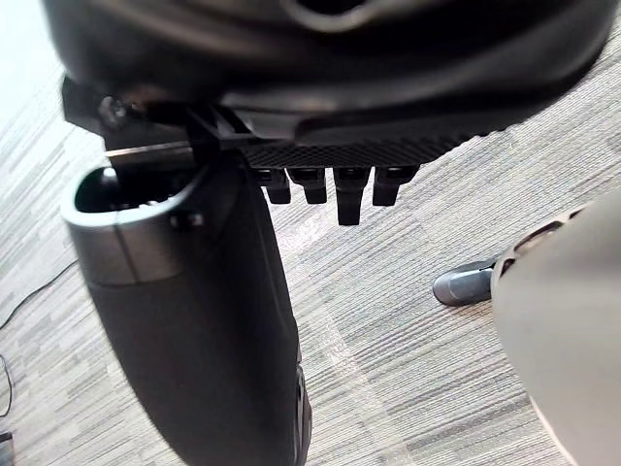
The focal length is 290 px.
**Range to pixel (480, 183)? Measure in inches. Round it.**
Roughly 20in.

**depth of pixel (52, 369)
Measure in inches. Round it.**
Roughly 36in.

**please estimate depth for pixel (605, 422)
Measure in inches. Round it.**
Roughly 4in.

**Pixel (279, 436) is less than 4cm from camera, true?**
Nope.

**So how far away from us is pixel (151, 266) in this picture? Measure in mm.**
Roughly 38mm.

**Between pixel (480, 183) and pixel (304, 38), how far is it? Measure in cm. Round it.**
Roughly 57cm.

